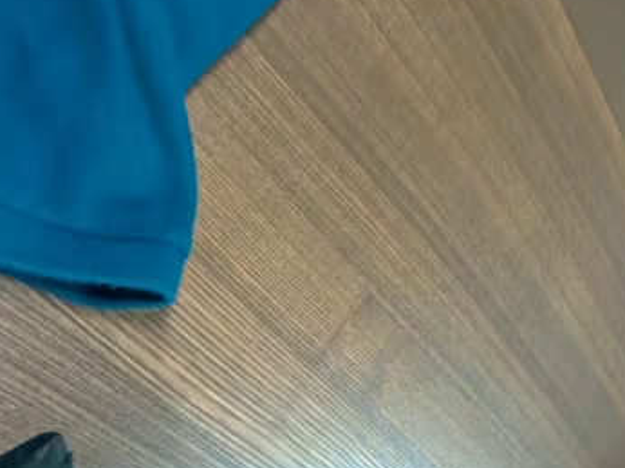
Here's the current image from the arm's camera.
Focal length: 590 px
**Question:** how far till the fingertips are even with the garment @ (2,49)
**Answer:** 4.8 inches

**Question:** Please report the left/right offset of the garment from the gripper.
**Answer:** left 4.4 inches

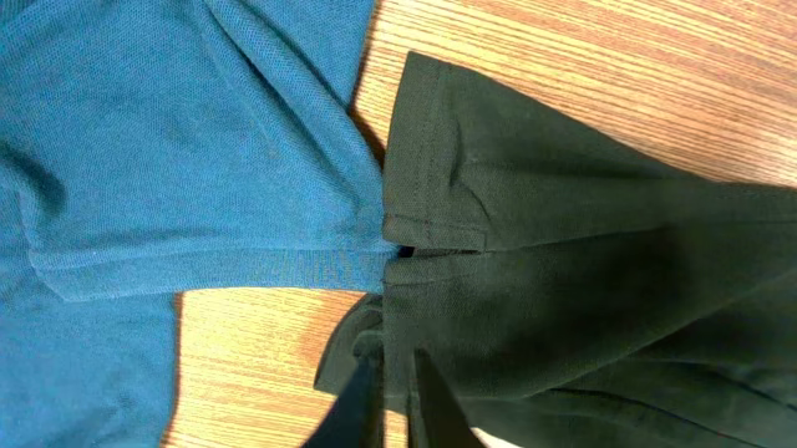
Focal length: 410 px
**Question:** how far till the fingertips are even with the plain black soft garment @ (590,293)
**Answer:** 3.5 inches

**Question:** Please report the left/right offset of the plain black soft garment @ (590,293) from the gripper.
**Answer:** right 3.7 inches

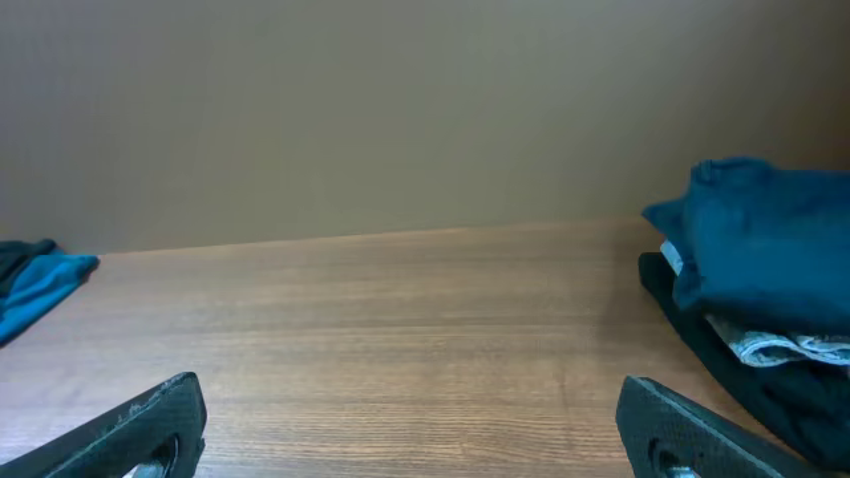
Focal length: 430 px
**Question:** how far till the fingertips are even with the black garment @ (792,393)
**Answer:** 5.2 inches

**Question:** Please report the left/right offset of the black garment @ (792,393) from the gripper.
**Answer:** right 9.1 inches

